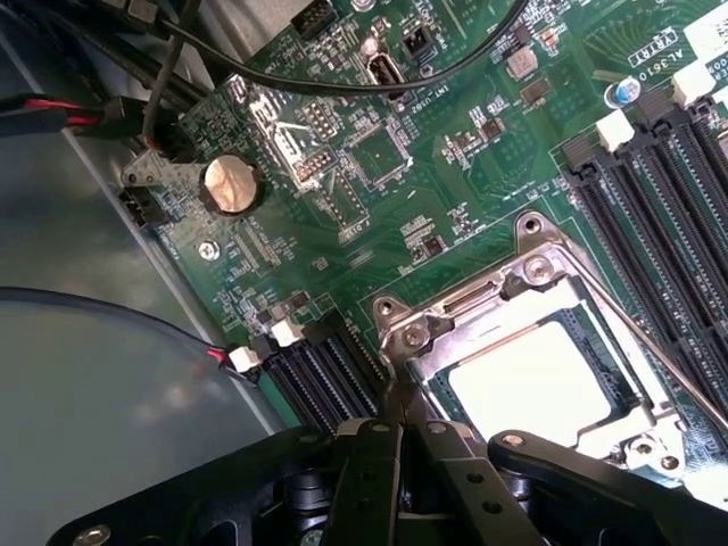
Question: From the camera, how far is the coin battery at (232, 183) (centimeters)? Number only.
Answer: 15.7

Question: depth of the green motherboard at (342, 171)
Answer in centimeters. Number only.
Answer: 15.3

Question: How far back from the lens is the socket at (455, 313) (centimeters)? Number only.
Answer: 15.0

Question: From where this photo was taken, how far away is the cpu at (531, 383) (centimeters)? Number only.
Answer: 14.8

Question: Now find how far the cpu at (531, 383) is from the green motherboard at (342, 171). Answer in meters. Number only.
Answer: 0.096

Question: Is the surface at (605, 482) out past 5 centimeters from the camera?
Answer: Yes

